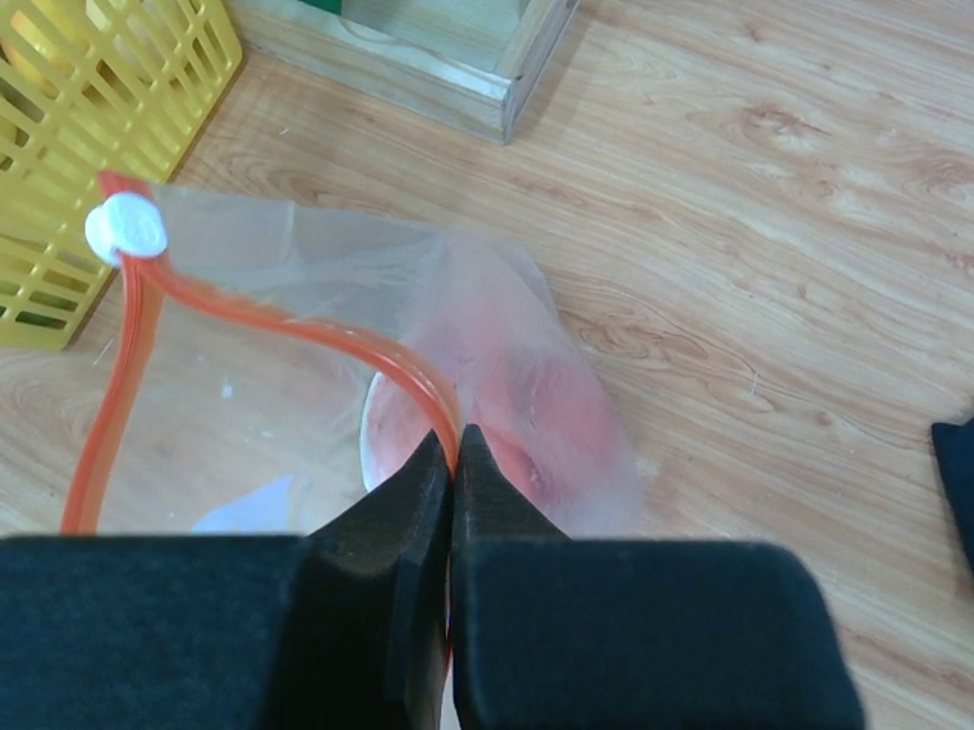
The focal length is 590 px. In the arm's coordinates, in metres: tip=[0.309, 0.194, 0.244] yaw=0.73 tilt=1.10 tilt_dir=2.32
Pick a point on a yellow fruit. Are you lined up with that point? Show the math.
Yellow fruit: pixel (49, 52)
Going straight down, the gripper lands at: (488, 476)
Gap right in the picture ≈ -0.219 m
Gap up in the picture ≈ 0.208 m
Picture right, in the arm's axes = (cos(yaw), sin(yaw)) = (cos(0.73), sin(0.73)) = (0.745, 0.667)
Picture up, in the arm's axes = (-sin(yaw), cos(yaw)) = (-0.667, 0.745)
Move = gap right × picture right + gap up × picture up = -0.219 × (0.745, 0.667) + 0.208 × (-0.667, 0.745) = (-0.302, 0.009) m
New position = tip + move = (0.309, 0.194) + (-0.302, 0.009) = (0.007, 0.203) m
Length of the move = √((-0.302)² + 0.009²) = 0.302 m
Lined up (within 0.02 m)? 0.302 ≥ 0.02, so no
